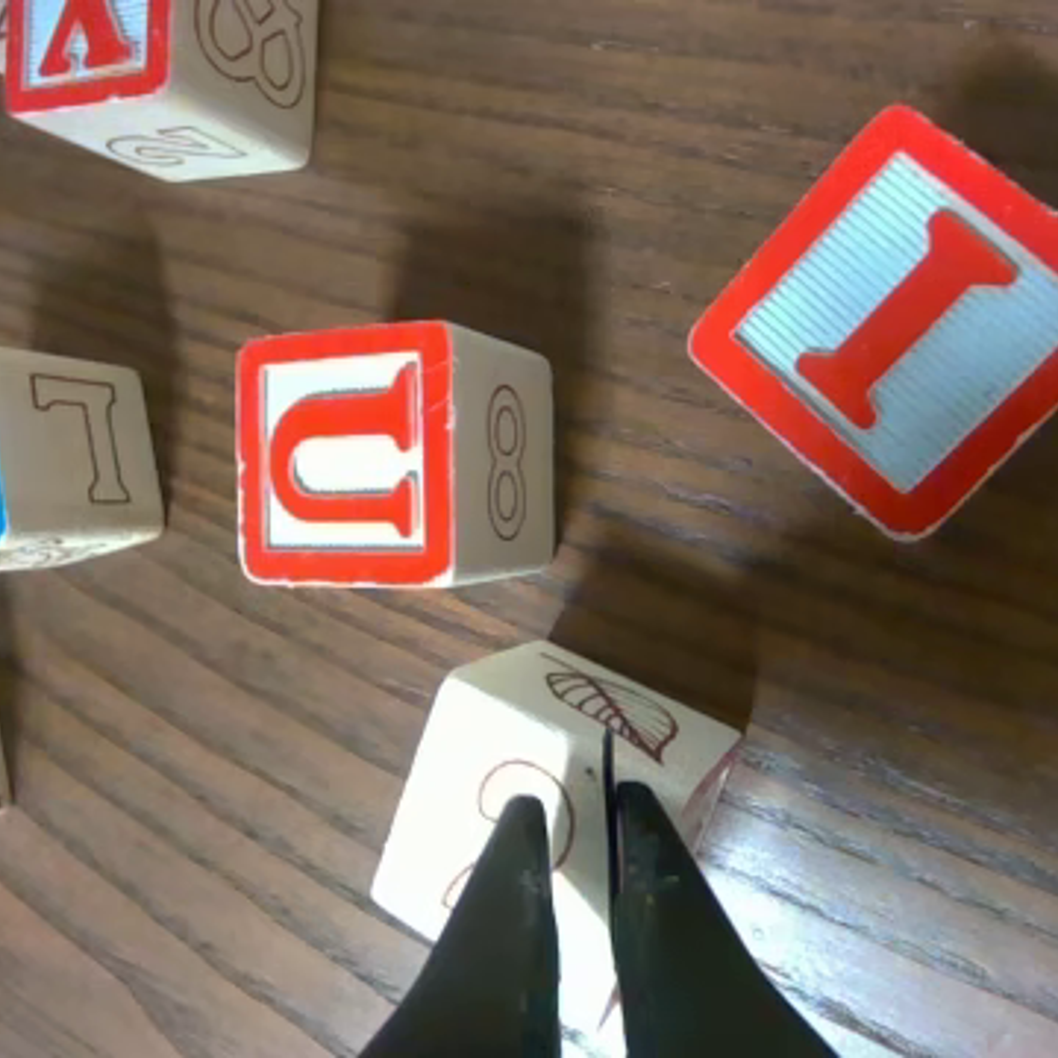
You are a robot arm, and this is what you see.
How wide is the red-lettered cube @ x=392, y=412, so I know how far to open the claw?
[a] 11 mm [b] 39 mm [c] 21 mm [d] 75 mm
[b]
